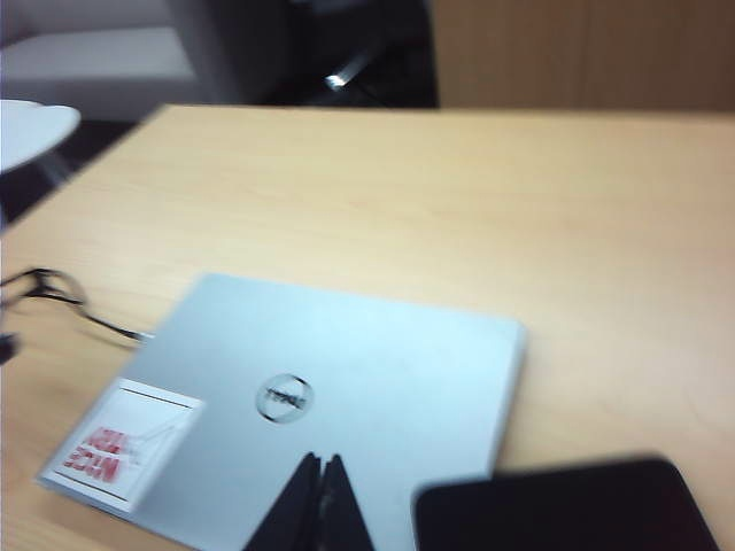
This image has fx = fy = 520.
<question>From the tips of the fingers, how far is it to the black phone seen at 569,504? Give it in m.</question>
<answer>About 0.277 m.</answer>
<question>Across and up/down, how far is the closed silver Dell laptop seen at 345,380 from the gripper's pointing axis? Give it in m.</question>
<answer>Left 0.019 m and down 0.200 m.</answer>
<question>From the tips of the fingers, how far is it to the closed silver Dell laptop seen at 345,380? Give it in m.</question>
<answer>About 0.313 m.</answer>
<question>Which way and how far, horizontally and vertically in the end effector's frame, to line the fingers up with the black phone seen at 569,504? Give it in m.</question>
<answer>Right 0.124 m and down 0.205 m.</answer>
